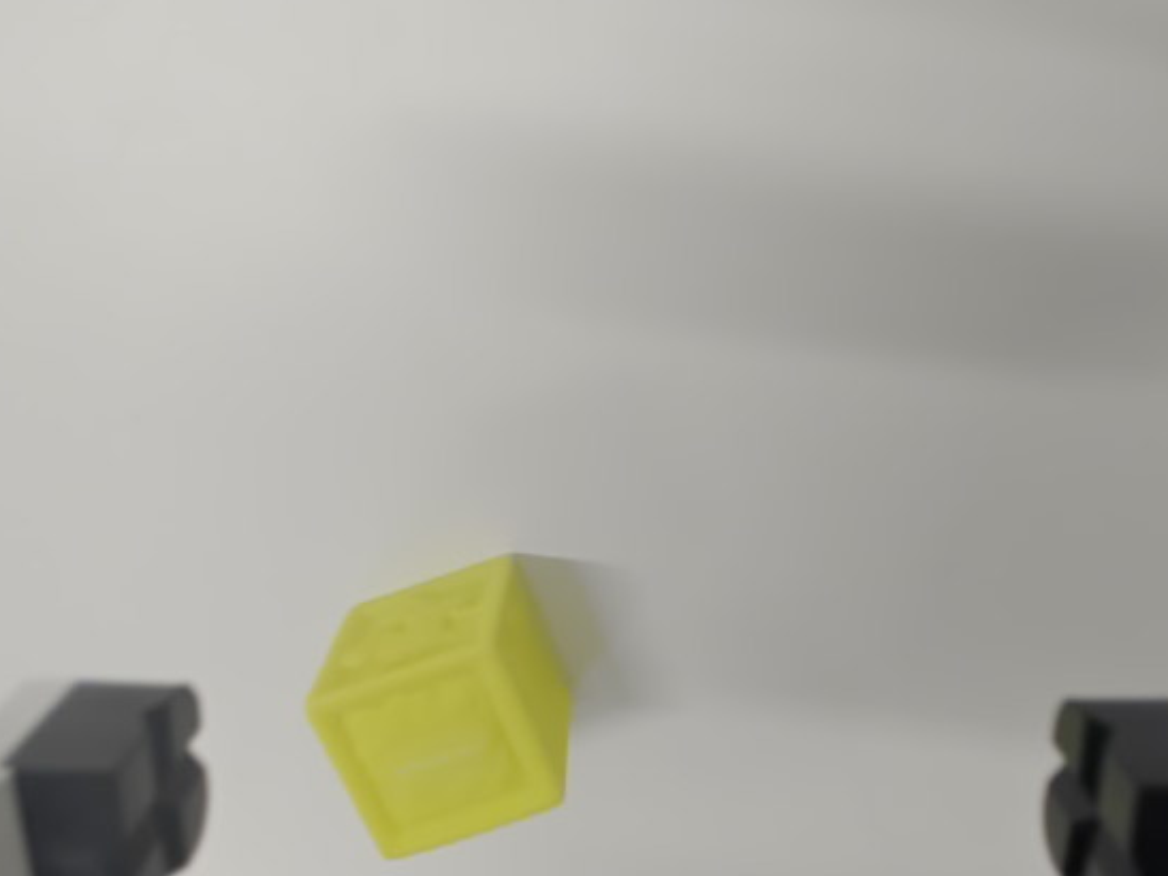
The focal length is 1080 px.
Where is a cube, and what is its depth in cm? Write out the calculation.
Location: (440, 699)
Opposite edges: (402, 592), (481, 831)
Size in the image = √((481 − 402)² + (831 − 592)²) = 252 px
Physical size ≈ 7.3 cm
Distance = focal length × physical size / size in the image = 1080 × 7.3 / 252 = 31.3 cm
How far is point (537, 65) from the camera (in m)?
0.283
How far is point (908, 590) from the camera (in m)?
0.339
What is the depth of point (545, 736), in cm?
30.2
